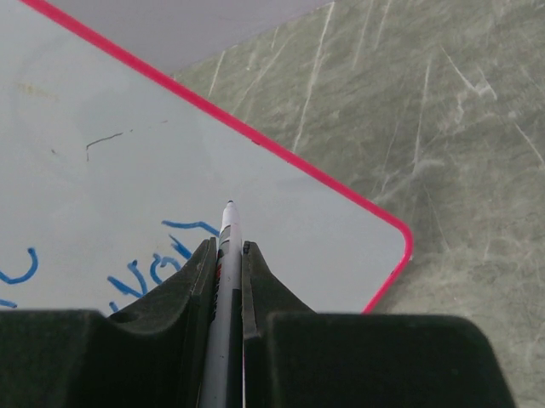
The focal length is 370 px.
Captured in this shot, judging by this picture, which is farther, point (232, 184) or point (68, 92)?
point (232, 184)

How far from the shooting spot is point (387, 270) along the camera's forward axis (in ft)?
0.891

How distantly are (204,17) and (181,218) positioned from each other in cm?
31.2

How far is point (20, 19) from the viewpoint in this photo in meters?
0.158

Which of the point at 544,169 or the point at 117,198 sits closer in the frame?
the point at 117,198

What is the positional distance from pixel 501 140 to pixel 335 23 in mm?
203

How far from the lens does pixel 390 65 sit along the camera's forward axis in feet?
1.116

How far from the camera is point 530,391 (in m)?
0.239

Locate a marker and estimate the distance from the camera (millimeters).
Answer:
[228, 225], 159 millimeters

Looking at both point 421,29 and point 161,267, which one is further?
point 421,29

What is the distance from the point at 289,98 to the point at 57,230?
0.273m

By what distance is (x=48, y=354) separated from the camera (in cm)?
3.0

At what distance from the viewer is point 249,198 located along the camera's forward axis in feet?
0.728

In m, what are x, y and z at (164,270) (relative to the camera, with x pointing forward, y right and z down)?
(0.224, -0.067, 0.041)

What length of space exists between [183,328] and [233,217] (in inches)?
4.08

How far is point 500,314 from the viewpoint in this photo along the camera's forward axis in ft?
0.840

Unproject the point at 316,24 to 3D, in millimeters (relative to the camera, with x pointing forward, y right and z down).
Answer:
(399, 46, -193)

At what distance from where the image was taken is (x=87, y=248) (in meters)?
0.206
